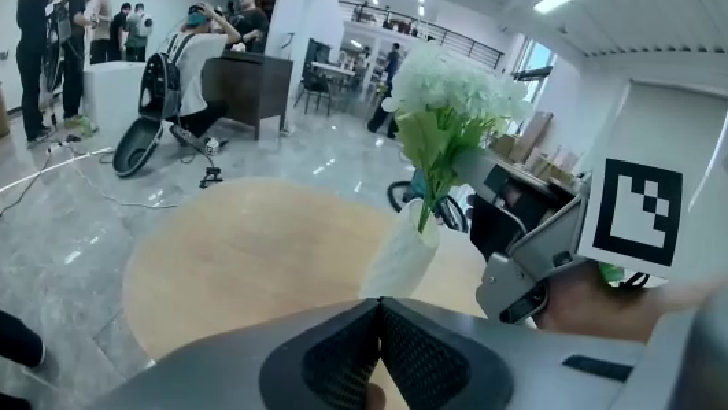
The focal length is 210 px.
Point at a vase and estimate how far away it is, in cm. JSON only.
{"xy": [395, 273], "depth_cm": 22.1}
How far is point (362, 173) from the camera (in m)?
1.828
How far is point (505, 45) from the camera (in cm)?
497.9
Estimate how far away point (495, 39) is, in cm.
493.2
